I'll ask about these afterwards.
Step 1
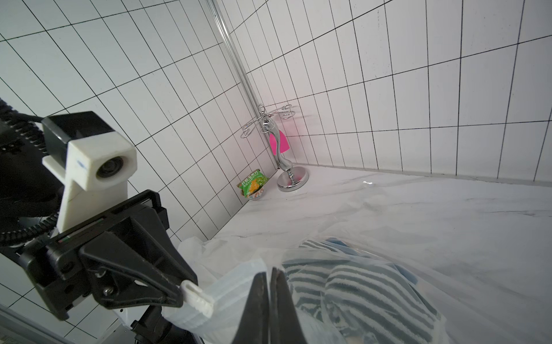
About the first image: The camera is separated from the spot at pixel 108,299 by 0.157 metres.
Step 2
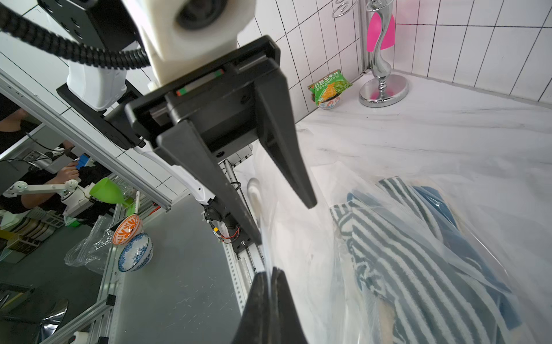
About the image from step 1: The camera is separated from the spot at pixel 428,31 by 0.457 metres.
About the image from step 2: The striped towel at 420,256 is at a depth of 0.303 metres.
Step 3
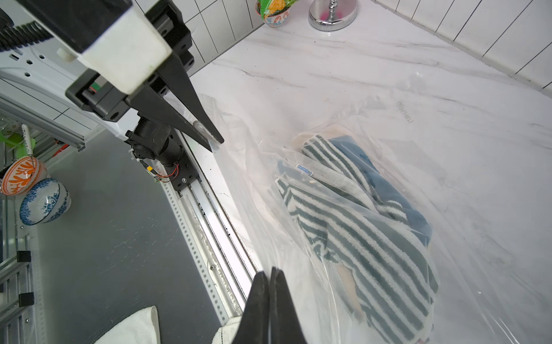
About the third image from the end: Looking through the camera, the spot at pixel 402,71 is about 0.528 metres away.
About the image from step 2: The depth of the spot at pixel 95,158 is 0.552 metres.
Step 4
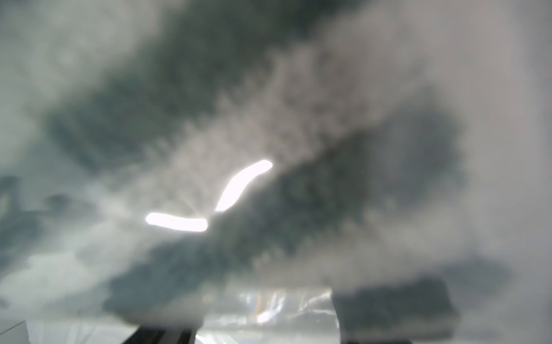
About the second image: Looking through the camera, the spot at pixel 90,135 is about 0.545 metres away.
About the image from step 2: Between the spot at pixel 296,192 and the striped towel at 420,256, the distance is 0.287 metres.
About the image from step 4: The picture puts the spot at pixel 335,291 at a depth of 0.134 metres.
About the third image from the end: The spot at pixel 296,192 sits 0.133 metres from the camera.
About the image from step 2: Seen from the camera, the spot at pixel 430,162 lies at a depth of 0.493 metres.
